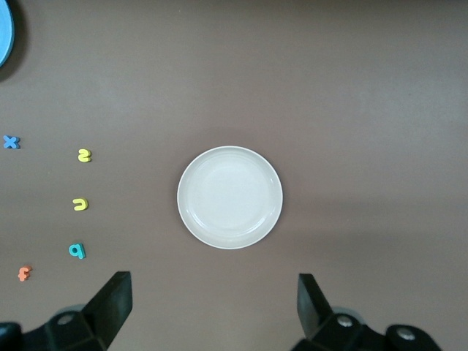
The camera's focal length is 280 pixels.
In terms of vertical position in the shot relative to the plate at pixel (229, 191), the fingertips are further down.
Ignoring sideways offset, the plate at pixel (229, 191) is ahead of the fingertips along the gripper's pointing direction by 39 centimeters.
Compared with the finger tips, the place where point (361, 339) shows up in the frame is lower.
